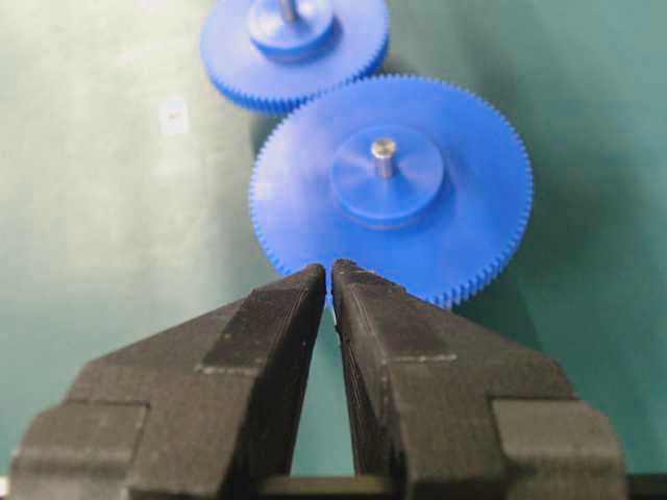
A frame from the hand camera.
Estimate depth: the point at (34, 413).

15.1in.

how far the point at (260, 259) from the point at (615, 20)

11.5in.

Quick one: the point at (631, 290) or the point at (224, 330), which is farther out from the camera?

The point at (631, 290).

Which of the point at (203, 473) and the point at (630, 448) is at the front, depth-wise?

The point at (203, 473).

